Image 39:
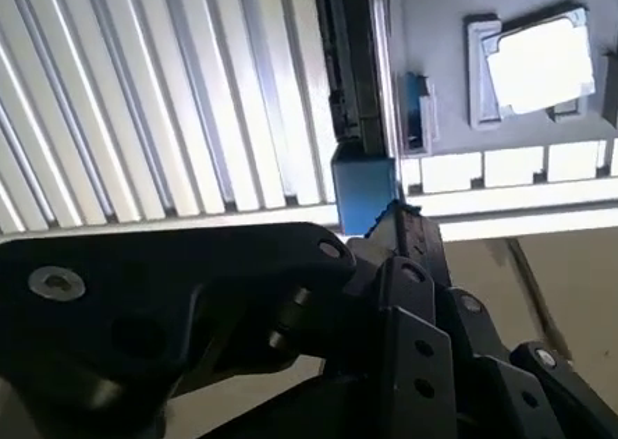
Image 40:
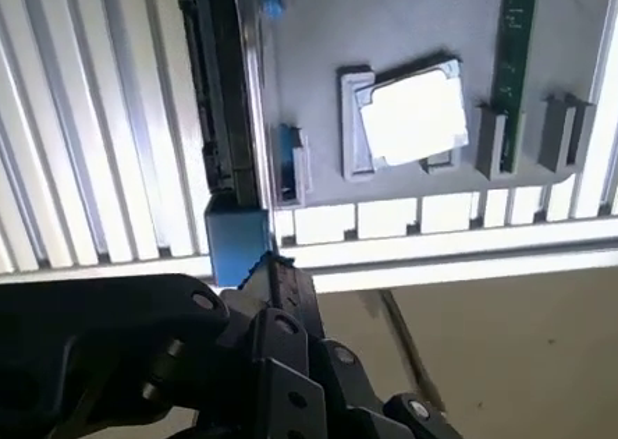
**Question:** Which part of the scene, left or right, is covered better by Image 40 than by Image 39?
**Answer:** Right

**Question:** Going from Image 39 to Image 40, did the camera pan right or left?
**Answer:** Right

